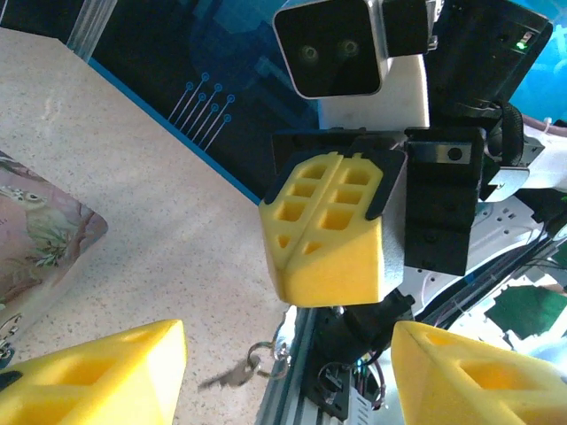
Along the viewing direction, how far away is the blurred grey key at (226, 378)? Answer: 36.7 centimetres
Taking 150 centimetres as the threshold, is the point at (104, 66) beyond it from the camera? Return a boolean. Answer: False
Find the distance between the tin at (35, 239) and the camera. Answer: 24.5 centimetres
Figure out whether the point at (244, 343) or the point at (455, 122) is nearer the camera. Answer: The point at (455, 122)
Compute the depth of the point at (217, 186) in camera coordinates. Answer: 69.4 centimetres
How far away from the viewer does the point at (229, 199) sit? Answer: 68.6 centimetres
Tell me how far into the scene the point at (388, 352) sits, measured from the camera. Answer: 62.9 centimetres
